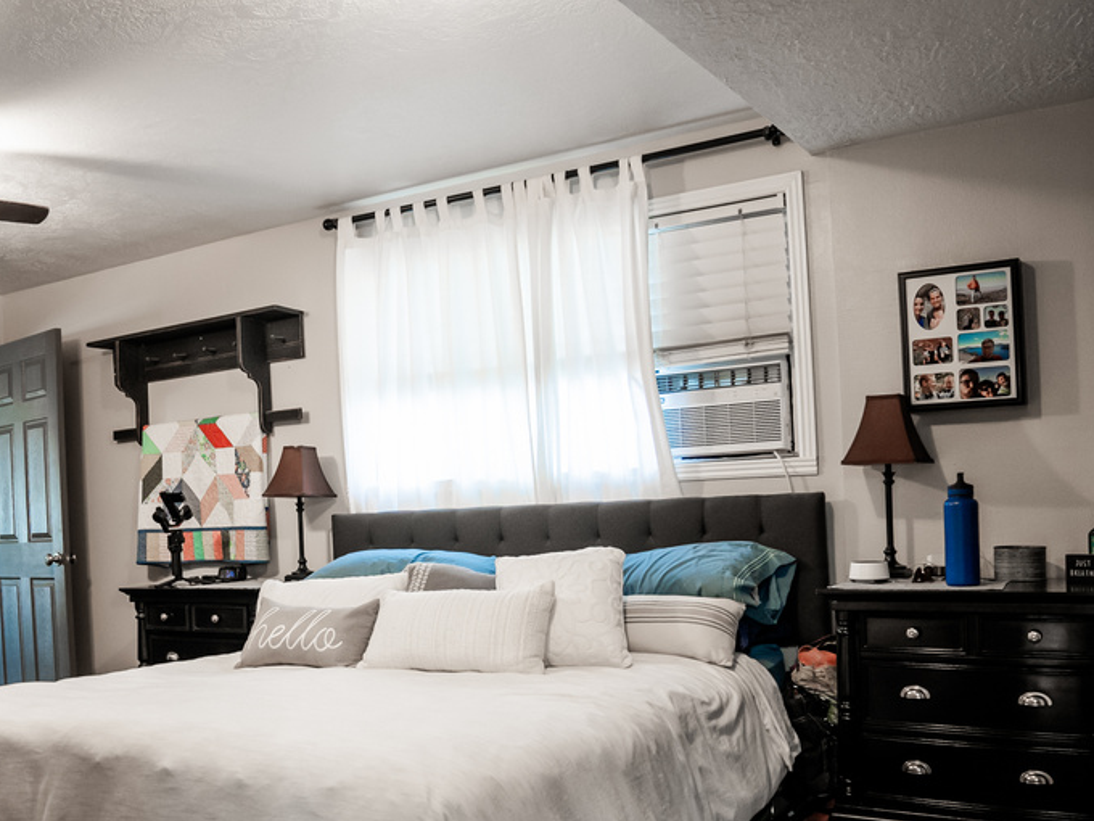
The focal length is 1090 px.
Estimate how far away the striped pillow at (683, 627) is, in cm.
345.1
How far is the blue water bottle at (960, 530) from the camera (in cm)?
335.0
